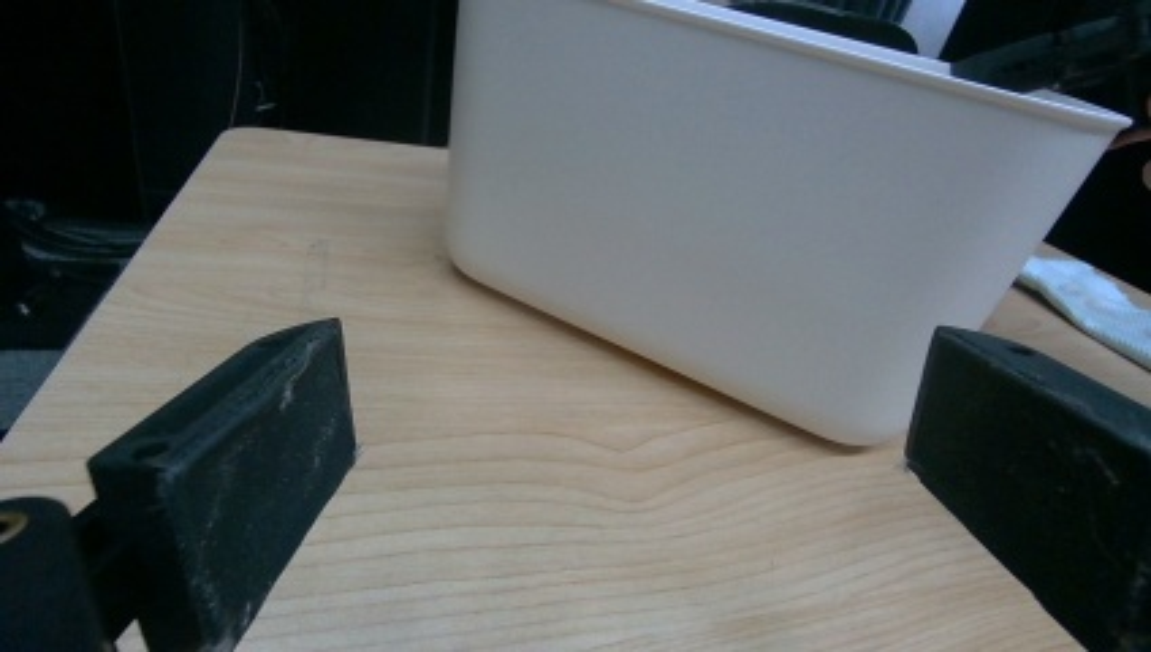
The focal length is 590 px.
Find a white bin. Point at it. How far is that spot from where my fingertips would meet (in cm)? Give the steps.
Where the fingertips would meet: pixel (625, 366), depth ≈ 11.4 cm
White bin: pixel (756, 196), depth ≈ 21.7 cm
Forward = object depth - fingertip depth = 21.7 - 11.4 = 10.3 cm
Right of the fingertips ≈ 5.7 cm
Down from the fingertips ≈ -5.6 cm
Total distance = √(forward² + right² + down²) = √(10.3² + 5.7² + (-5.6)²) = 13.0 cm
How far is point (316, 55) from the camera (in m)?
1.65
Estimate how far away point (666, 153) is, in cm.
22.6
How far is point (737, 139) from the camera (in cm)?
21.2
